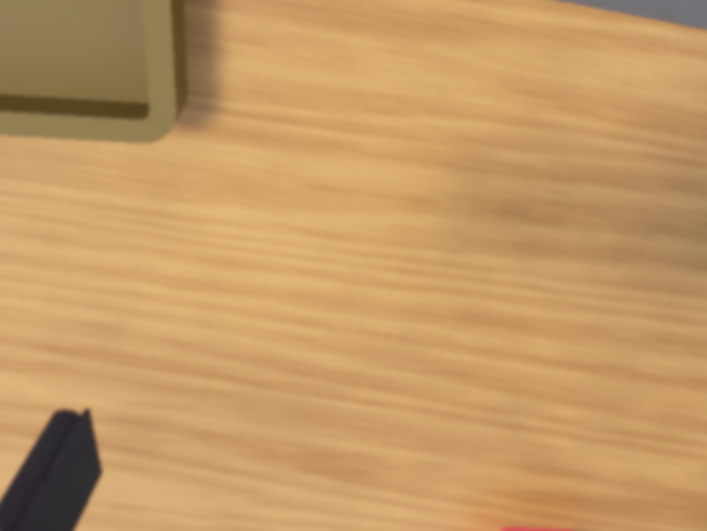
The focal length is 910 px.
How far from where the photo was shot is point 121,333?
0.256 m

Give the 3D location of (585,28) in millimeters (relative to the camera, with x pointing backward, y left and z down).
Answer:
(-209, -54, -56)

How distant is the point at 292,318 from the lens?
25.1cm

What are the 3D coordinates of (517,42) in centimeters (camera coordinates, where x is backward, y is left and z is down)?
(-21.1, -3.9, -5.3)

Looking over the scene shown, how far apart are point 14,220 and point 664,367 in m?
0.181

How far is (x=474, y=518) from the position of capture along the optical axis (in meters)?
0.287

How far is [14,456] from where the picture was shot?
27.9 cm

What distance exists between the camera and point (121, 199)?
23.5cm

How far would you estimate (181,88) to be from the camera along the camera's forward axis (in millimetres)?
212

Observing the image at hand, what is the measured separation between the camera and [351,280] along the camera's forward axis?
0.245 metres

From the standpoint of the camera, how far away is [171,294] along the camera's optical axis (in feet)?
0.816

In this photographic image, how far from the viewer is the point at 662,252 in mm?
237

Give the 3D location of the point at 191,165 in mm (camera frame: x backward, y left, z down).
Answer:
(-230, 40, -25)
